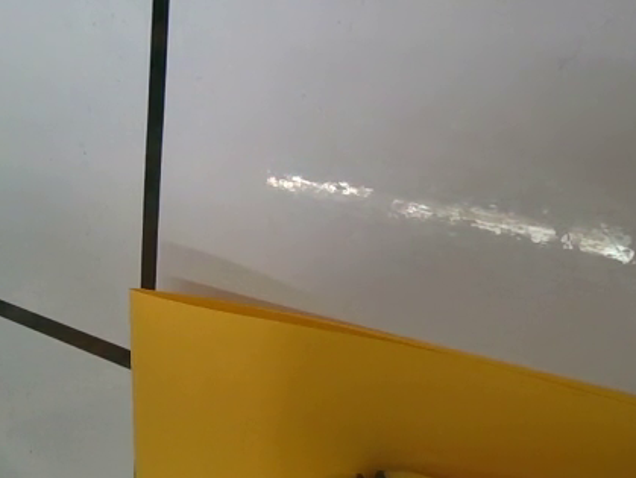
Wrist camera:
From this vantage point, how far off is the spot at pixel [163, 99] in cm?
10.6 cm from the camera.
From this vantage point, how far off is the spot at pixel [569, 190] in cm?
7.2 cm from the camera.
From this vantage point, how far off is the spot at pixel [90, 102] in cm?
11.6 cm from the camera.
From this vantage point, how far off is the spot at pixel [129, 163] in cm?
11.2 cm from the camera.
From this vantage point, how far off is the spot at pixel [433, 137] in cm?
8.1 cm from the camera.
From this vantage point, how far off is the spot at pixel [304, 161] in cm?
9.2 cm from the camera.
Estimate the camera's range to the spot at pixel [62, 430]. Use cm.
I'd say 13.2 cm.
